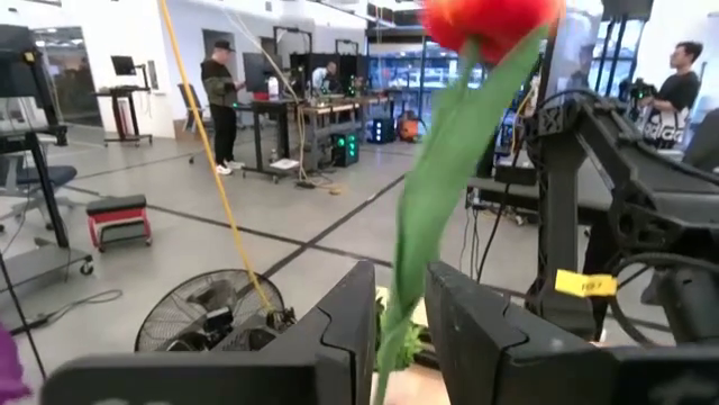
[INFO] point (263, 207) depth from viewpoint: 355 centimetres
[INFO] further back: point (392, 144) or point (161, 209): point (392, 144)
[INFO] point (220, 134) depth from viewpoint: 442 centimetres
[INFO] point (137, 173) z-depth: 442 centimetres
